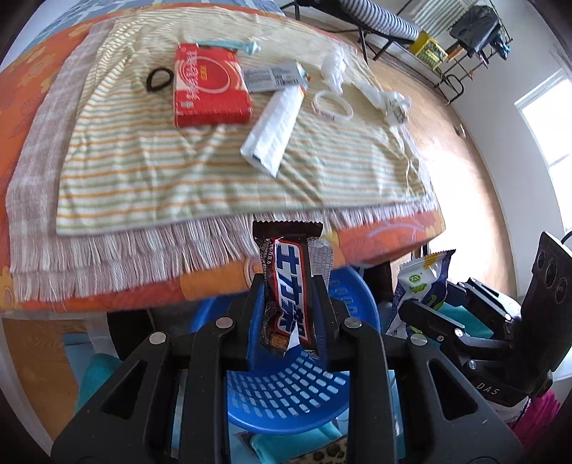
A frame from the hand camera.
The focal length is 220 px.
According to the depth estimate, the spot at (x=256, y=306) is 88mm from the camera.
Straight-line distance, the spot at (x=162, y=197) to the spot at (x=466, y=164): 2166mm.
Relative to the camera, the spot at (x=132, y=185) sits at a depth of 153mm.
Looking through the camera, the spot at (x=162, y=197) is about 163mm away.
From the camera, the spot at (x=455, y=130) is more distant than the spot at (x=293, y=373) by 1261mm.
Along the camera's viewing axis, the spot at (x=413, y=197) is 314mm out.
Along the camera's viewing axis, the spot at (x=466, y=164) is 1417mm out.
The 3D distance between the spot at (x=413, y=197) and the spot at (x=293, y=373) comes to 380mm.
